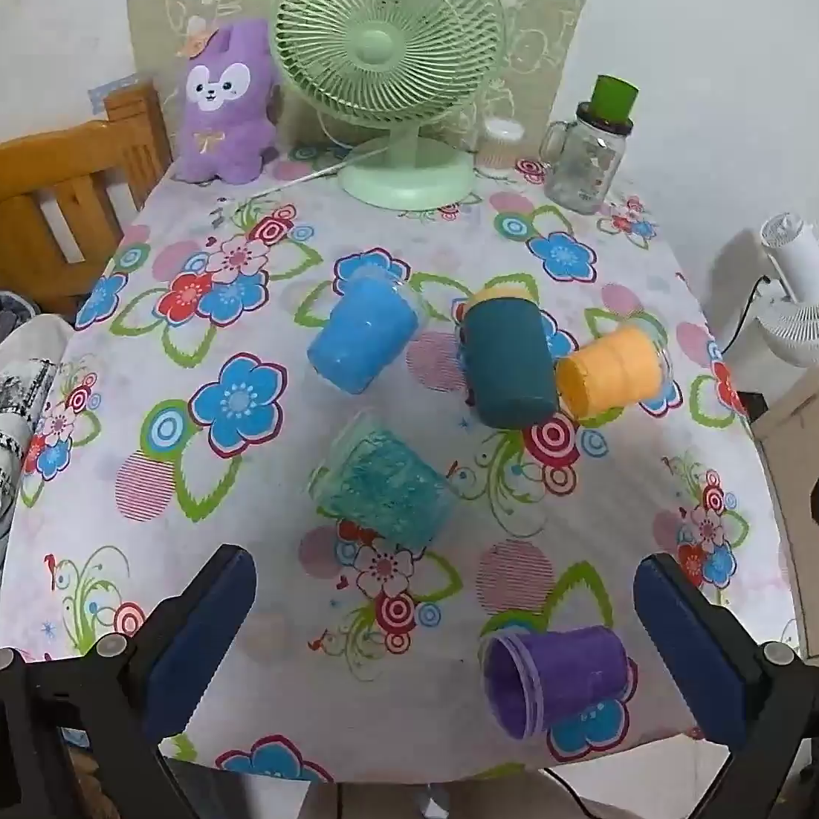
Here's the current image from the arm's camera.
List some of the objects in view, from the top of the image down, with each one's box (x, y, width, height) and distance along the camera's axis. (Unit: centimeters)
purple plush toy: [174, 19, 103, 165]; 42.8 cm
glass mason jar mug: [540, 102, 92, 113]; 47.1 cm
small white jar: [475, 117, 49, 61]; 50.5 cm
blue plastic cup: [307, 265, 116, 129]; 33.3 cm
orange plastic cup: [555, 325, 109, 95]; 34.1 cm
purple plastic cup: [482, 626, 146, 114]; 20.9 cm

